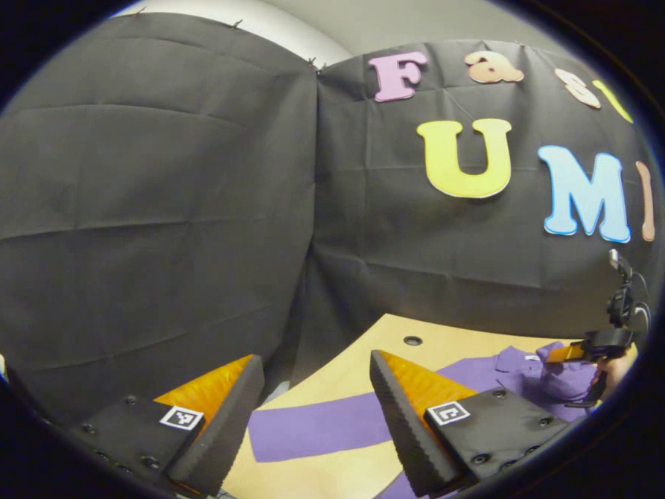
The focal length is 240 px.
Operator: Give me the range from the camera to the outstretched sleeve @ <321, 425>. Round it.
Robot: 0.31 m
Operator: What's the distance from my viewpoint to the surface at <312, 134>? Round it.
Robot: 1.17 m
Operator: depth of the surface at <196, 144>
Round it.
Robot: 0.61 m
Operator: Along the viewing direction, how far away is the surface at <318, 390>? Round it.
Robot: 0.41 m
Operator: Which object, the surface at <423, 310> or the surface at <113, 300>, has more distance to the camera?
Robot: the surface at <423, 310>
